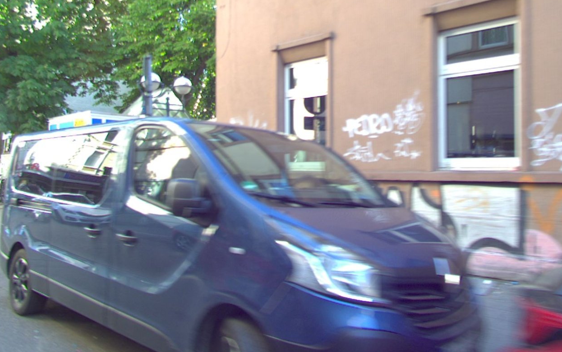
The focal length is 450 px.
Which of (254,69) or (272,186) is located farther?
(254,69)

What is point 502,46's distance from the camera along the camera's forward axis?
23.6ft

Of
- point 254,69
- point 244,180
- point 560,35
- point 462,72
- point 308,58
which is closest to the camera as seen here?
point 244,180

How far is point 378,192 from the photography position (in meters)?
3.79

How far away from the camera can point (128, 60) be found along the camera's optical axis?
2205 cm

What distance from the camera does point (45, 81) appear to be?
17.4 metres

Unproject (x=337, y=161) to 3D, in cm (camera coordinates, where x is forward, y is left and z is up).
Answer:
(379, -48, 12)

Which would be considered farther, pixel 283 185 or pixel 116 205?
pixel 116 205

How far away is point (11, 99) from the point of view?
601 inches

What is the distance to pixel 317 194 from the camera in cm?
307

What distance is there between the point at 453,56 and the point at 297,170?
4470 millimetres

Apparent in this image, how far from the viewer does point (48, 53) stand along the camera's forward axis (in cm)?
1718

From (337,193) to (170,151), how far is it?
1203mm

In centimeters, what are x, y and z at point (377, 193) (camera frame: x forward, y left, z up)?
(375, -81, -14)

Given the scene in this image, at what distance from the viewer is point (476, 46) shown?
7461 millimetres

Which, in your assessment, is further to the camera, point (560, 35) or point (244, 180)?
point (560, 35)

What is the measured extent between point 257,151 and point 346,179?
2.79ft

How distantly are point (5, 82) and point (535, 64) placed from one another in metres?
16.7

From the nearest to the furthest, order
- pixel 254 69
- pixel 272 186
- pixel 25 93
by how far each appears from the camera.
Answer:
1. pixel 272 186
2. pixel 254 69
3. pixel 25 93

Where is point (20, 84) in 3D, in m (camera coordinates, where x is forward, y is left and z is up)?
(17.34, 9.86, 3.38)

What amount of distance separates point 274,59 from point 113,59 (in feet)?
42.4

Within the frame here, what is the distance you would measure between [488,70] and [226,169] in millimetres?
4429

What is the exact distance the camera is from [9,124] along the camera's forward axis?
52.2 ft
